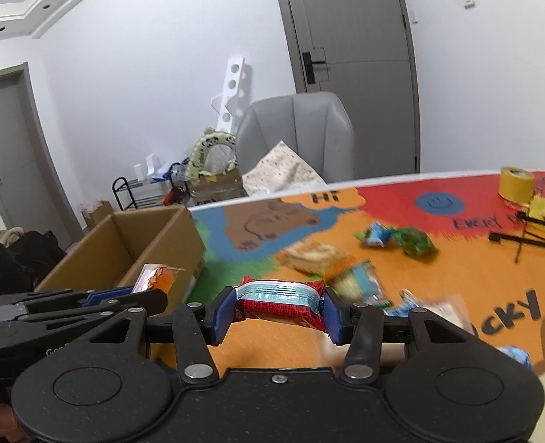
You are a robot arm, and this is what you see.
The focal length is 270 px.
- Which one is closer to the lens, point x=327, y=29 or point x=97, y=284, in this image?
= point x=97, y=284
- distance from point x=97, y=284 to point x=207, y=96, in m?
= 1.77
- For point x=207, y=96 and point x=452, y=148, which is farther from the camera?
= point x=207, y=96
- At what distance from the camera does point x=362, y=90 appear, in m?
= 1.66
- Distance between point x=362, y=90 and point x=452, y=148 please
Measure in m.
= 0.74
